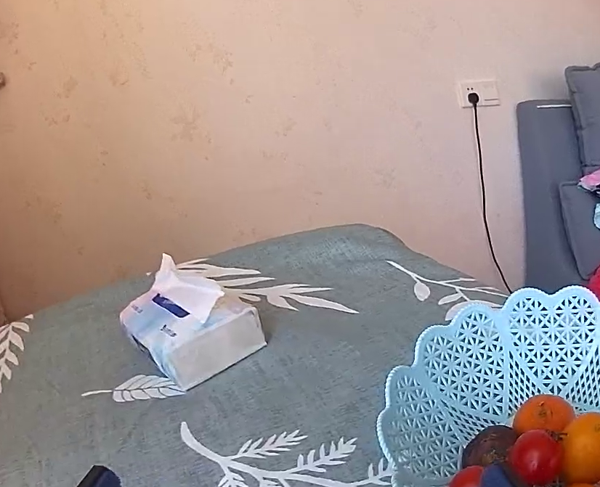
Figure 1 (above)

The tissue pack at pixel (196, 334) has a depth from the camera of 35.4 centimetres.
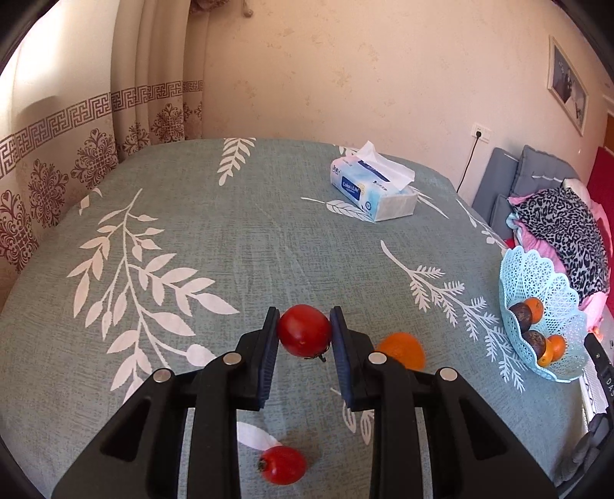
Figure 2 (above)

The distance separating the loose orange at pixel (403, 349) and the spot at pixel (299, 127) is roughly 106.3 centimetres.
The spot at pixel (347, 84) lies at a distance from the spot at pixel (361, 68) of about 10.9 centimetres.
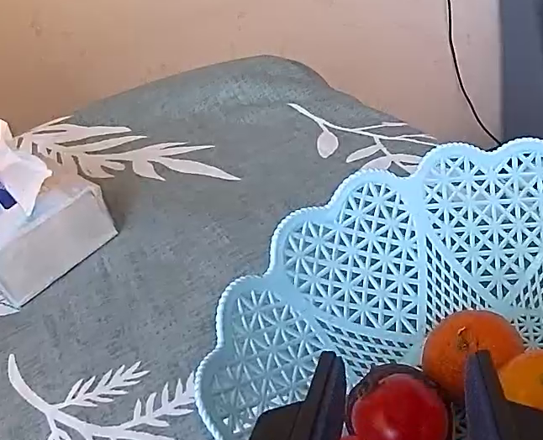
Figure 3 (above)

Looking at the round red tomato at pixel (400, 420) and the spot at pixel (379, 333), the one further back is the spot at pixel (379, 333).
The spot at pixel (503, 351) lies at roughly 16.7 centimetres from the camera.
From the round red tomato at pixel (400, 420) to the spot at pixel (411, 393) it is 1.0 centimetres.
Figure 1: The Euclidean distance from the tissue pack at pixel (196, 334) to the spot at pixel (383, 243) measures 29.9 centimetres.
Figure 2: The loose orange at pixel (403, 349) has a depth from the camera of 15.9 centimetres.
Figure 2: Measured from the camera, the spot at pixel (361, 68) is 81.2 centimetres away.
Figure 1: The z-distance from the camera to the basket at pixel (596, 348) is 25.2 centimetres.
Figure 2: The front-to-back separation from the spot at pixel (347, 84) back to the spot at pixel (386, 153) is 24.3 centimetres.
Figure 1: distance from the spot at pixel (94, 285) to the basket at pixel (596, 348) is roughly 115.1 centimetres
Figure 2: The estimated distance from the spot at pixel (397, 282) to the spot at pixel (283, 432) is 19.1 centimetres.
